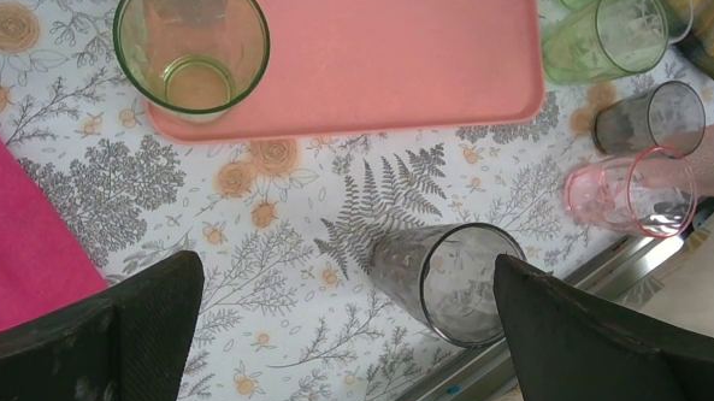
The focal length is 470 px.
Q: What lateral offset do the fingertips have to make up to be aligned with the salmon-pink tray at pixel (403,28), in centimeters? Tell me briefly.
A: Should be 5.3 cm right.
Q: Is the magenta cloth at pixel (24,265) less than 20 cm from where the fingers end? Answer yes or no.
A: no
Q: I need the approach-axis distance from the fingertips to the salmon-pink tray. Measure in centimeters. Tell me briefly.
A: Around 33.3 cm forward.
